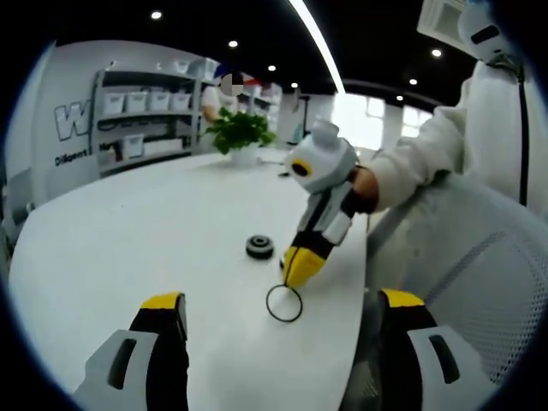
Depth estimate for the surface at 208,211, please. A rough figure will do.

402 mm

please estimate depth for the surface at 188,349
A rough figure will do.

119 mm

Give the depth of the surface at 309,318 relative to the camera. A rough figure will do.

174 mm

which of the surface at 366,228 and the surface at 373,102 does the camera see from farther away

The surface at 373,102

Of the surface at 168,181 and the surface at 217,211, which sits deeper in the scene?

The surface at 168,181

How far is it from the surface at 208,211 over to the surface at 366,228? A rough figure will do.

370 mm

